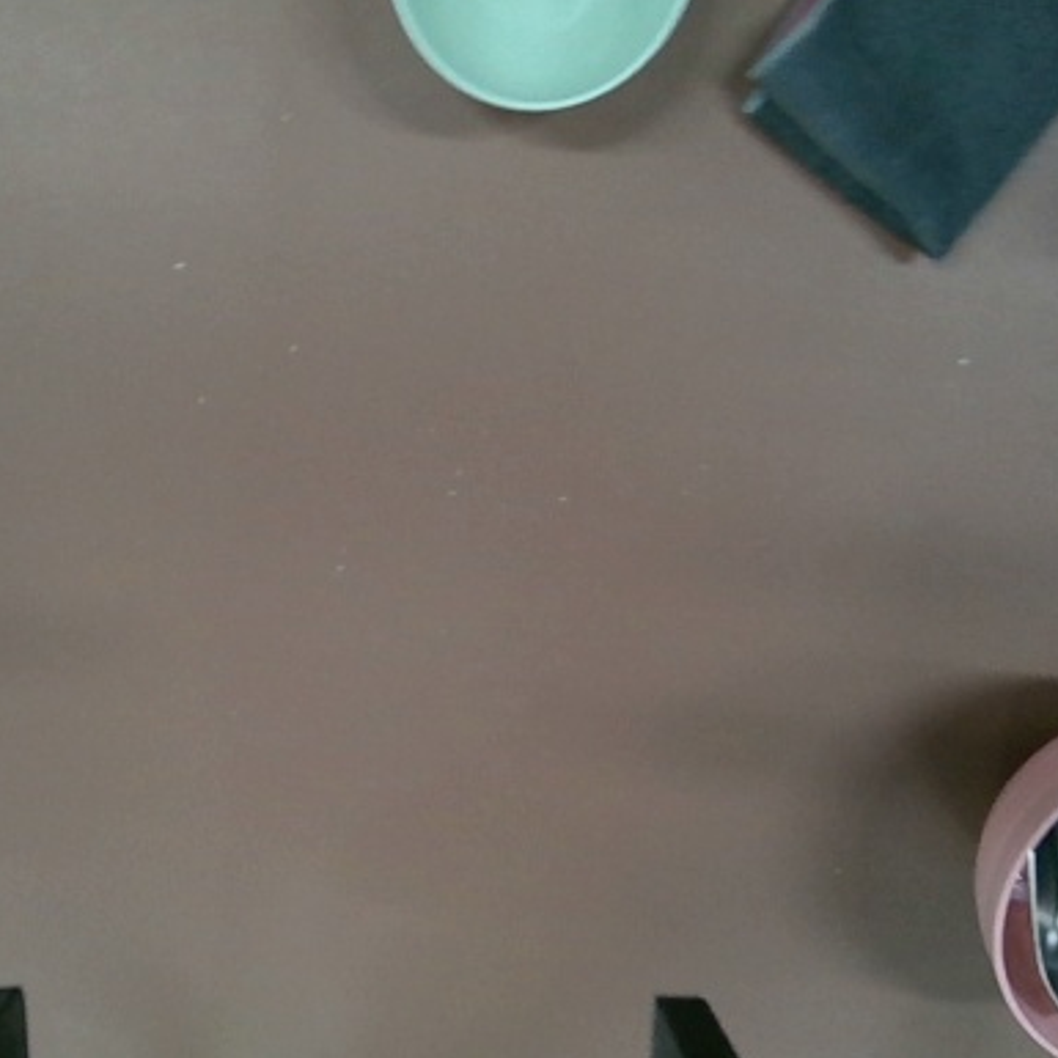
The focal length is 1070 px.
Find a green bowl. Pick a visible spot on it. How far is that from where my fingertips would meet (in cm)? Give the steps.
Where the fingertips would meet: pixel (349, 1021), depth ≈ 16.4 cm
Green bowl: pixel (531, 39), depth ≈ 45.1 cm
Forward = object depth - fingertip depth = 45.1 - 16.4 = 28.7 cm
Right of the fingertips ≈ 5.9 cm
Down from the fingertips ≈ -31.3 cm
Straight-line distance = √(forward² + right² + down²) = √(28.7² + 5.9² + (-31.3)²) = 42.9 cm
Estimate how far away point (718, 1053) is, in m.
0.130
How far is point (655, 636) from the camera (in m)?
0.551
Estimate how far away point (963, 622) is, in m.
0.538
